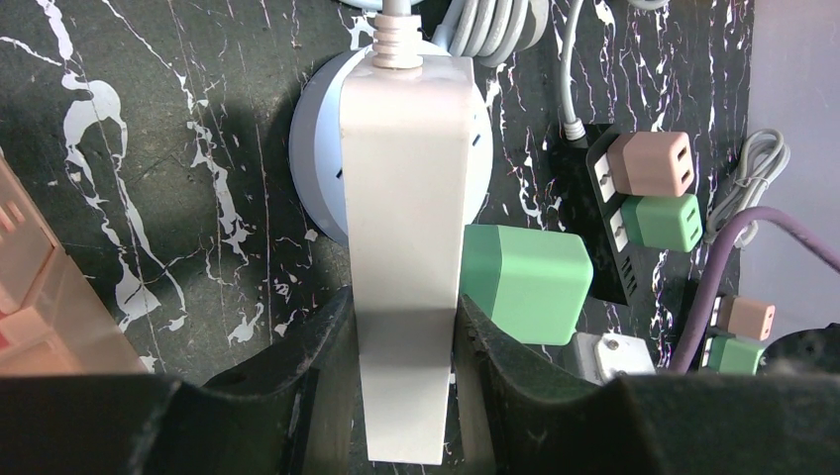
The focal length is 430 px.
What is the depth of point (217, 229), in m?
0.189
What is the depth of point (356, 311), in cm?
12.7
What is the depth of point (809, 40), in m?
0.509
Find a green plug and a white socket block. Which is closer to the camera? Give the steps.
Green plug: at (526, 266), depth ~ 14.5 cm
White socket block: at (406, 108), depth ~ 9.3 cm
Compare the depths: 9.3 < 14.5
Closer: white socket block
